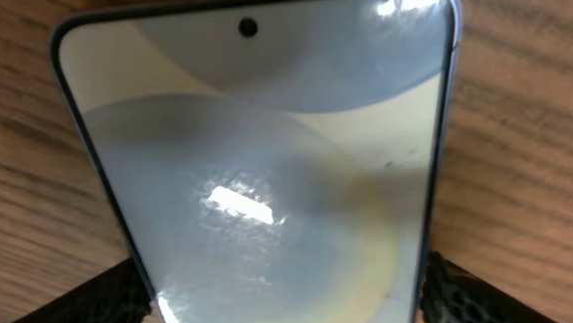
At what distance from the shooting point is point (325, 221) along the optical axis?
8.0 centimetres

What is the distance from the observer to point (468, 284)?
0.241 feet

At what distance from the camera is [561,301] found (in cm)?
11.1

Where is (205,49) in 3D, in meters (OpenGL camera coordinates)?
(-0.015, 0.021, -0.061)

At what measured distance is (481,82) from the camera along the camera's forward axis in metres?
0.073

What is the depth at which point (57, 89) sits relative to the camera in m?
0.070

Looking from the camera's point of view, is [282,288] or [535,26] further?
[282,288]

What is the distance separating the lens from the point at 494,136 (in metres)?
0.079

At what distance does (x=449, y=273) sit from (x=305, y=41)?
0.215ft

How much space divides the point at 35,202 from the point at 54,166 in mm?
13

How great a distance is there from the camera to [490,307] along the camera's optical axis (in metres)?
0.065

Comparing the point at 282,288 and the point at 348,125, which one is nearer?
the point at 348,125

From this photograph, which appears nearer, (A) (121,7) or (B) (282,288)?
(A) (121,7)

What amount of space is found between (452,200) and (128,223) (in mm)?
85

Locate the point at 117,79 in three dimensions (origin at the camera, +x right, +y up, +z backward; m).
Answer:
(-0.033, 0.016, -0.063)

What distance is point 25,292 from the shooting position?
0.099 metres

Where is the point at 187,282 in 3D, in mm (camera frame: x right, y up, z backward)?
(-27, -33, -90)

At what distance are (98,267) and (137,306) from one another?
0.017 meters

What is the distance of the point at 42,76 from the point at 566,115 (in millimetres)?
120

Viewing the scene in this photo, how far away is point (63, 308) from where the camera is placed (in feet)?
0.212

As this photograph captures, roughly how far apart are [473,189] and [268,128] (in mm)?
59
